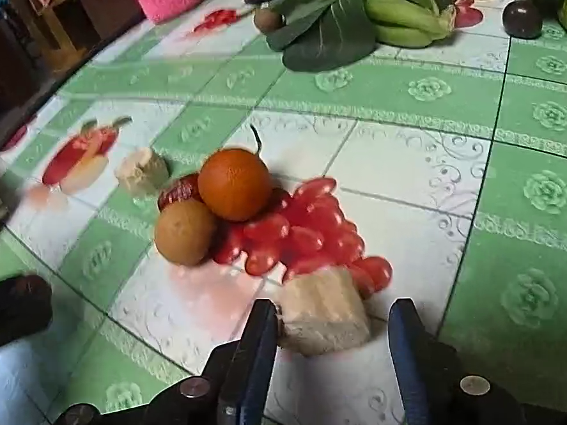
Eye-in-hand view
> Teleop here, how wide is the beige block so I can set the jaws?
A) 2.5 centimetres
B) 1.3 centimetres
C) 5.0 centimetres
A)
> Camera distance of the beige block?
A) 4.1 centimetres
B) 10.9 centimetres
C) 17.8 centimetres
D) 6.7 centimetres
B)
> What distance separates the dark plum located at (523,19) from the beige block located at (323,315)?
A) 71.8 centimetres
B) 22.2 centimetres
C) 39.9 centimetres
B)
